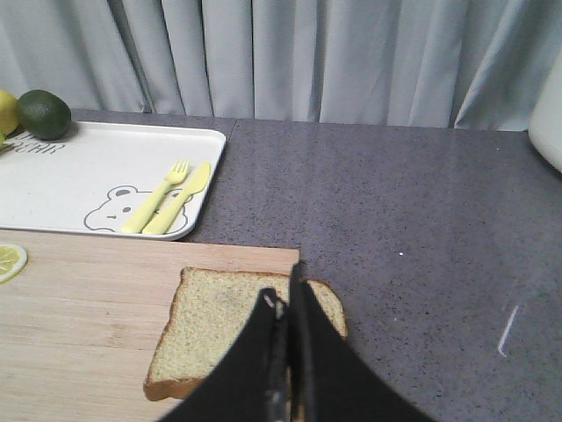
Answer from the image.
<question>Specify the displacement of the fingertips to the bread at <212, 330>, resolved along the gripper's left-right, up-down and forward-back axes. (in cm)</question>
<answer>left by 5.6 centimetres, down by 14.4 centimetres, forward by 18.5 centimetres</answer>
